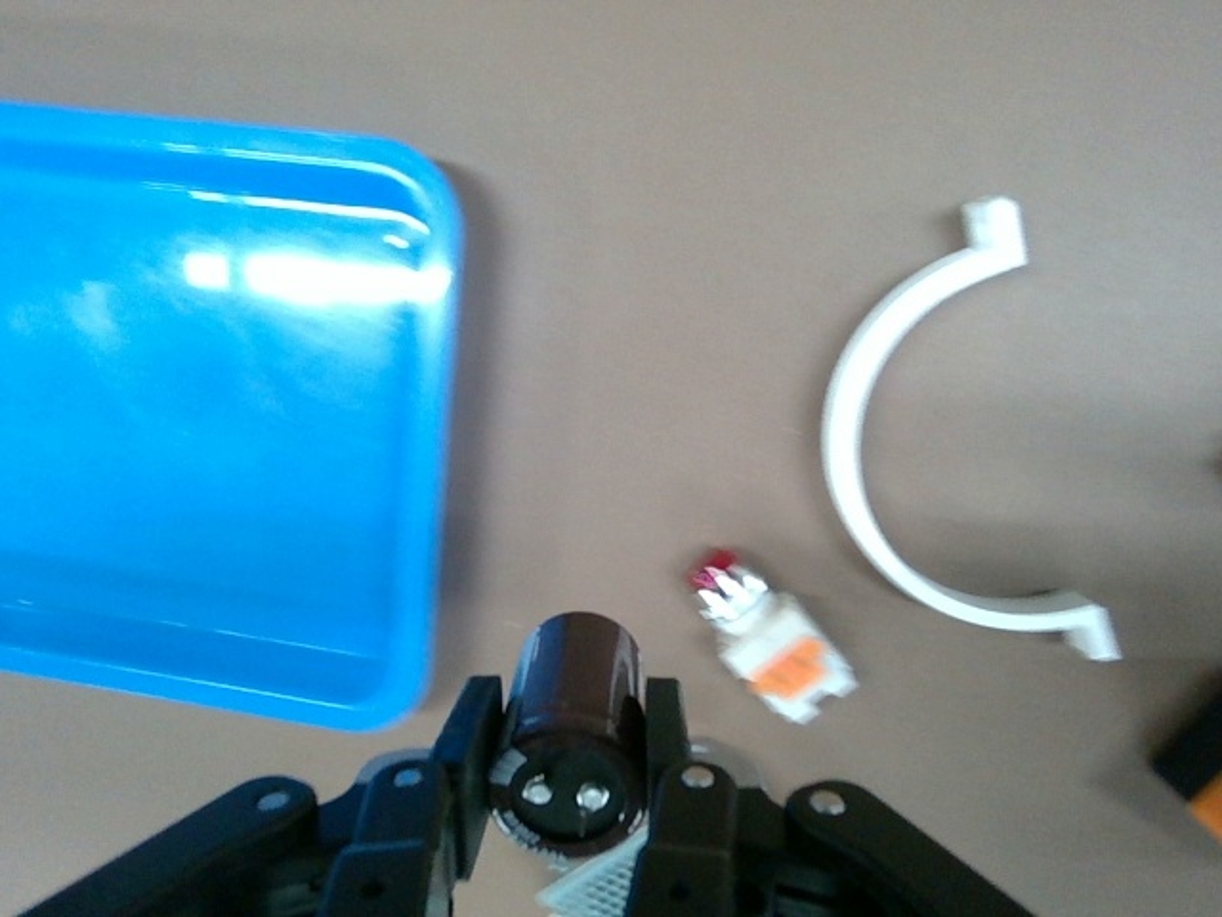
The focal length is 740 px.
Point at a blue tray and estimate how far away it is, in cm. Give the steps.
Position in the image: (231, 297)
Opposite edges: (192, 700), (235, 126)
Size in pixels = √((235 - 192)² + (700 - 126)²) = 576 px
Real size ≈ 26.2 cm
Depth = focal length × real size / size in pixels = 740 × 26.2 / 576 = 33.7 cm
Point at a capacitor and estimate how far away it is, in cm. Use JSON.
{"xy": [566, 778], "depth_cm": 13.0}
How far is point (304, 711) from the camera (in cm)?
34.7
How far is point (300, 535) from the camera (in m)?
0.363
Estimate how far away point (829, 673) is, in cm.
32.3
